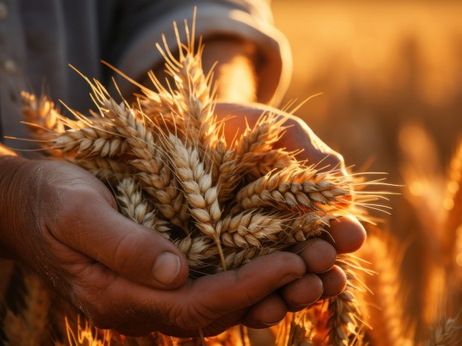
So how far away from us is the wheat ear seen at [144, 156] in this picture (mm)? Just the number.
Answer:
460
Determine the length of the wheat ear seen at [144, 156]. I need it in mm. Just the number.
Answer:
115
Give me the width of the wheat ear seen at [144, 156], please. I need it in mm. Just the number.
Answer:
19
